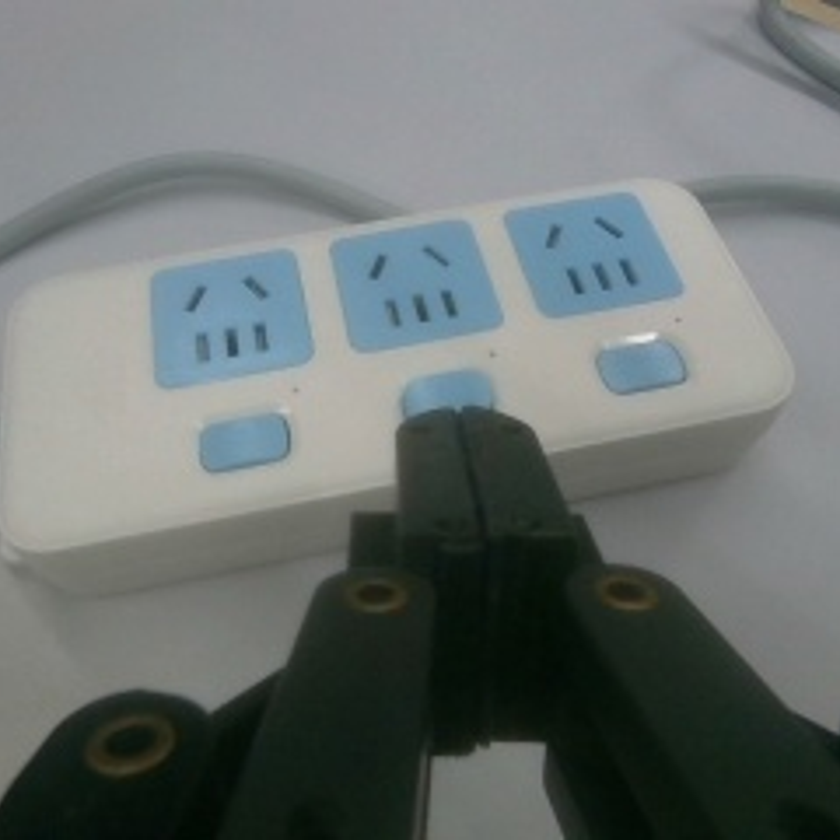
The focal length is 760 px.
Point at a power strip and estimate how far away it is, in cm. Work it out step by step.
Position in the image: (218, 376)
Edge pixels: (2, 450), (759, 308)
Apparent span = √((759 - 2)² + (450 - 308)²) = 770 px
Actual span ≈ 16.3 cm
Depth = focal length · actual span / apparent span = 760 · 16.3 / 770 = 16.1 cm
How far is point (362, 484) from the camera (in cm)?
14.6
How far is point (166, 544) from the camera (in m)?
0.15
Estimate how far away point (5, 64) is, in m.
0.26
